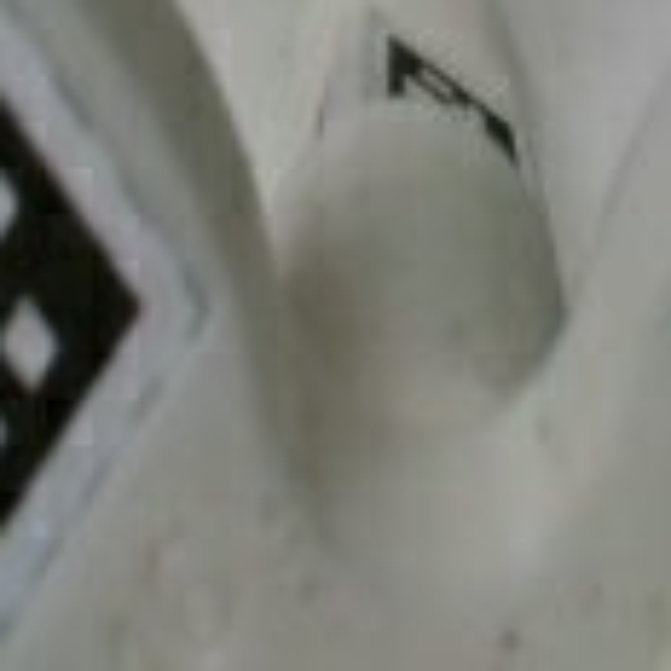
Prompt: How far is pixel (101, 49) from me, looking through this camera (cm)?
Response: 5.4 cm

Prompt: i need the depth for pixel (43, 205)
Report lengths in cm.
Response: 5.6 cm

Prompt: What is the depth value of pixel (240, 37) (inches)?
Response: 5.5 in

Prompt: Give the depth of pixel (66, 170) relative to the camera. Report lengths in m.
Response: 0.055 m

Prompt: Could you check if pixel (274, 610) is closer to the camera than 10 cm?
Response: yep

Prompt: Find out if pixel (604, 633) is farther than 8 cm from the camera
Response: nope

